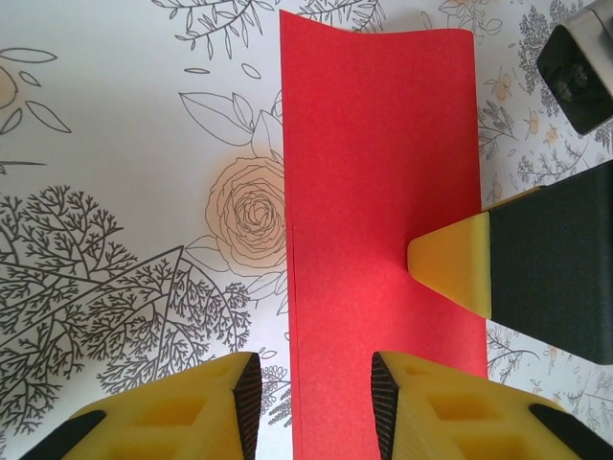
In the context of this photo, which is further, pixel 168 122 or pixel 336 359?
pixel 336 359

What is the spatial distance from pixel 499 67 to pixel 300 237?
176mm

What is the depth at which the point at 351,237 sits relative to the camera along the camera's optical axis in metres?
0.147

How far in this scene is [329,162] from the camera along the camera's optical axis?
0.469 feet

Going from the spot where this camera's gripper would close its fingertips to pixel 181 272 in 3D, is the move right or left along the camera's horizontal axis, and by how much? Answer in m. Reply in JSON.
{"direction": "left", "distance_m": 0.041}

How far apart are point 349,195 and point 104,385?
0.335ft

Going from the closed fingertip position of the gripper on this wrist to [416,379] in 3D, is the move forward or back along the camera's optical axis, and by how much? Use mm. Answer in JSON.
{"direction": "back", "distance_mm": 21}

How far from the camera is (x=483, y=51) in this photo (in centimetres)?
21.1

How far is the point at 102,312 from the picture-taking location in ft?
0.330

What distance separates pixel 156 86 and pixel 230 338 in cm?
8.1

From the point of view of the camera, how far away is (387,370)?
7.7 centimetres

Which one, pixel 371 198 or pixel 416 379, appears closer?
pixel 416 379

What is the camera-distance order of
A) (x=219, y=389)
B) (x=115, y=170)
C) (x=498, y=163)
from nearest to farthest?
1. (x=219, y=389)
2. (x=115, y=170)
3. (x=498, y=163)

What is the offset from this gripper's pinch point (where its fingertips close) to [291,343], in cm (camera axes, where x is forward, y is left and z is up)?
(4.4, 0.9, -0.7)

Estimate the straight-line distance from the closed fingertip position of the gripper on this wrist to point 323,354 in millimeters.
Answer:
51

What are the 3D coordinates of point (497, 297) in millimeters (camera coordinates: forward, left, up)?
(118, -60, -21)

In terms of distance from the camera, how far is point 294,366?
0.139m

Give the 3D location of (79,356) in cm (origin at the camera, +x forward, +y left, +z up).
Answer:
(9.8, 6.1, -3.3)

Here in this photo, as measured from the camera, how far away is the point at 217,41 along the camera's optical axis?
4.64 inches

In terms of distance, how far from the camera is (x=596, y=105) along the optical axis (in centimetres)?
15.1

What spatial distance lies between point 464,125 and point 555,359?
22.1cm

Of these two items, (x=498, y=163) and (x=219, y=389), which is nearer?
(x=219, y=389)

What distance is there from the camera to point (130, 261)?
10.4cm

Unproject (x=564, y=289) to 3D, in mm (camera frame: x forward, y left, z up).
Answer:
(109, -75, -17)

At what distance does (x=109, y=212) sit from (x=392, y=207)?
0.341ft

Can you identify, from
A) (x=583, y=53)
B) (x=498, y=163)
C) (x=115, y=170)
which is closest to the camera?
(x=115, y=170)

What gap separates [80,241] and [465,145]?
0.155m
